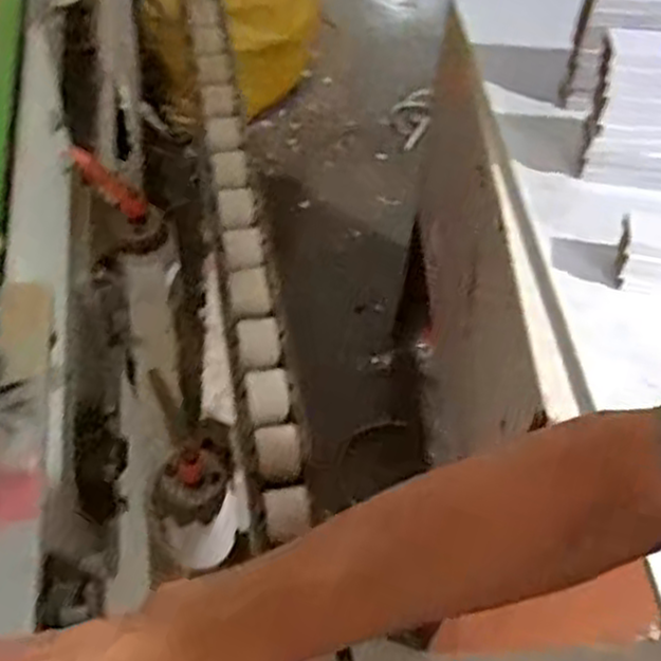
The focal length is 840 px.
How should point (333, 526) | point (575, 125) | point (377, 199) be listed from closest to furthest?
point (333, 526)
point (575, 125)
point (377, 199)

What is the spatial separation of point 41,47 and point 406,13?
2.099 meters

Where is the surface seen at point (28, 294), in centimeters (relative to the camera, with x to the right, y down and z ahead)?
(-19.8, -2.4, 56.0)

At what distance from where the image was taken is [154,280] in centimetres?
83.7

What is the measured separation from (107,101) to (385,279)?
70.7cm

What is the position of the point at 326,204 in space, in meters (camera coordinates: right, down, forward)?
(-0.008, -0.288, 1.928)

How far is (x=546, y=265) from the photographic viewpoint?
0.778m

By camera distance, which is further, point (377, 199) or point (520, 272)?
point (377, 199)

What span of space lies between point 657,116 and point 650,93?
0.028 m

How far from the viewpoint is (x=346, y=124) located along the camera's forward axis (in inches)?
84.31

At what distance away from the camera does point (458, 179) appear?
1.275 meters

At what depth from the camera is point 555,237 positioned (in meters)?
0.821

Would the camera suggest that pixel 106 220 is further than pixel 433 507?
Yes

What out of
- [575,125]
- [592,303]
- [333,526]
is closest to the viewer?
[333,526]

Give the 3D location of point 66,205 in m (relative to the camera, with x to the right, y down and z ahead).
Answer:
(-0.241, -0.114, 0.781)

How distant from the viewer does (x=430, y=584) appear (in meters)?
0.373

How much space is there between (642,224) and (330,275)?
118.8 cm

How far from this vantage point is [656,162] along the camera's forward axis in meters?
0.849

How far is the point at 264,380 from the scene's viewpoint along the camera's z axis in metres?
0.529

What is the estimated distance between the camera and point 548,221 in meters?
0.832

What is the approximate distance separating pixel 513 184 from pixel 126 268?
15.47 inches

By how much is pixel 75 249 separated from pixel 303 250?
1.165 meters
